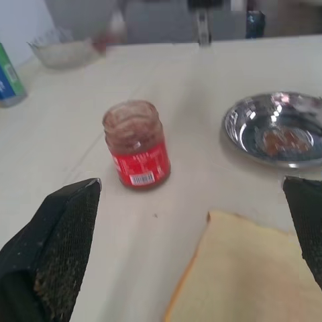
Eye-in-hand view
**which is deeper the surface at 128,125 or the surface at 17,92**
The surface at 17,92

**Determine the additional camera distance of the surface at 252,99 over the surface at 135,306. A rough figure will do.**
Roughly 14cm

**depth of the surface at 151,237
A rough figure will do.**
Roughly 23cm

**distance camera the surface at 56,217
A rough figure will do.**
Roughly 7cm

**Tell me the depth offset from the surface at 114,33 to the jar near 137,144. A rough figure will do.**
Roughly -53cm

